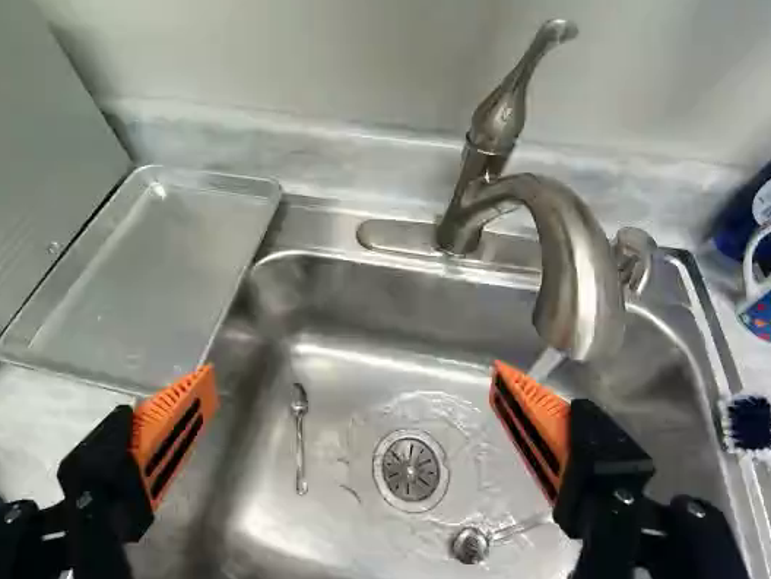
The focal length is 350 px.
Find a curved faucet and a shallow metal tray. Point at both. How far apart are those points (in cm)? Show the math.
Curved faucet: at (571, 256), depth ≈ 21.0 cm
Shallow metal tray: at (140, 284), depth ≈ 44.4 cm
Difference in the image plane ≈ 40.1 cm
Depth difference = 44.4 - 21.0 = 23.4 cm
Total distance = √(difference in the image plane² + depth difference²) = √(40.1² + 23.4²) = 46.4 cm
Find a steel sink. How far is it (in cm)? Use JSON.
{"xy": [338, 557], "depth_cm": 46.6}
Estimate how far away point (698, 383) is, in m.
0.367
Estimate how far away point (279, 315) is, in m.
0.546
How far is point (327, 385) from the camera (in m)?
0.578
